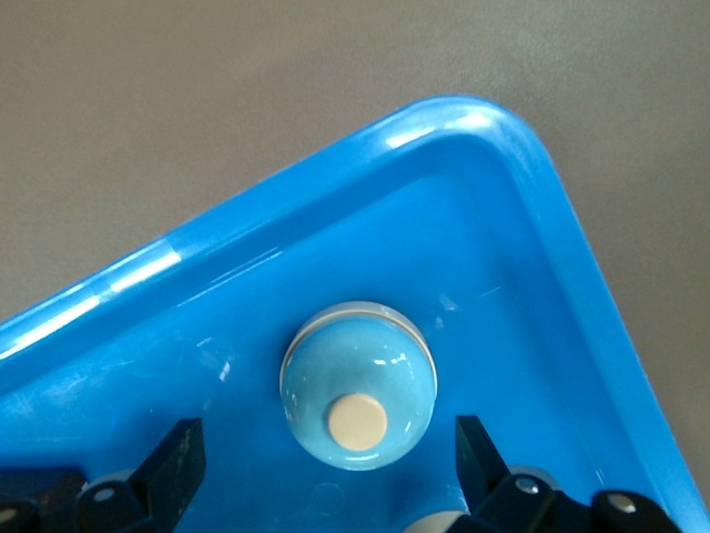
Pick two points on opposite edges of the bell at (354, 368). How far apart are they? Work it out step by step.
Actual size ≈ 6.3 cm
Endpoints: (337, 304), (380, 466)
Size in pixels = √((380 - 337)² + (466 - 304)²) = 168 px
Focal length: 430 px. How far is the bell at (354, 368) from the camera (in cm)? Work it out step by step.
Distance from the camera = focal length × actual size / size in pixels = 430 × 6.3 / 168 = 16.1 cm
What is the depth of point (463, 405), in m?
0.19
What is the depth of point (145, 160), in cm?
17.9
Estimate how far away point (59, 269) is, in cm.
18.6
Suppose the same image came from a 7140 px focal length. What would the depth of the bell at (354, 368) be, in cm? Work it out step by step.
Distance from the camera = focal length × actual size / size in pixels = 7140 × 6.3 / 168 = 267.8 cm
